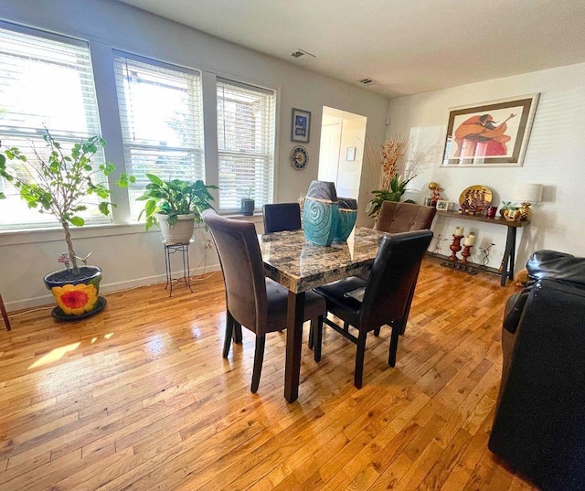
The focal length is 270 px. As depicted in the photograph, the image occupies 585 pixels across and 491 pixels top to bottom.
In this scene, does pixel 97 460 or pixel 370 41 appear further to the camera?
pixel 370 41

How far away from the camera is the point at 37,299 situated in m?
2.28

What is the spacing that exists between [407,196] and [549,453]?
13.0 ft

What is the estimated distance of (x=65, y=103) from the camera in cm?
216

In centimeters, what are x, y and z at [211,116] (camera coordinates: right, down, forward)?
(-87, -138, 284)

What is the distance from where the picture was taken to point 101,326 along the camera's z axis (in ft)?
6.77

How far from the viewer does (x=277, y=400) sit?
4.85 ft

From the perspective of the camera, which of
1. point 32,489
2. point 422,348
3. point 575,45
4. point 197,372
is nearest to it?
point 32,489

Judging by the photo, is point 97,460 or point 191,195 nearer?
point 97,460

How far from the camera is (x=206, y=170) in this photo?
294 cm

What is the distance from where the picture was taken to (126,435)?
4.07 feet

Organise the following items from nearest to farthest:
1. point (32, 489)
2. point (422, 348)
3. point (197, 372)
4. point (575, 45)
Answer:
point (32, 489), point (197, 372), point (422, 348), point (575, 45)

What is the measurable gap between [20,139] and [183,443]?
2.49 m

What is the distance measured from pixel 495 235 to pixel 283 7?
3.67m

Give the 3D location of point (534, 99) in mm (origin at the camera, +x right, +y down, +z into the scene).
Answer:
(2849, -1723, 3123)

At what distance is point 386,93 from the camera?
13.9 ft

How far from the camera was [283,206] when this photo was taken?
7.54 feet

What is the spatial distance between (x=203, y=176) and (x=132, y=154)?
0.69 metres

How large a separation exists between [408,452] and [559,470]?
0.54 m

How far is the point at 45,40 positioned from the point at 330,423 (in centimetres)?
330

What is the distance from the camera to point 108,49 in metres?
2.22

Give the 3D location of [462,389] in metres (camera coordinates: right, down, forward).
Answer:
(1.04, 0.88, 1.62)

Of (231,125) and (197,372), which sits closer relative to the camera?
(197,372)
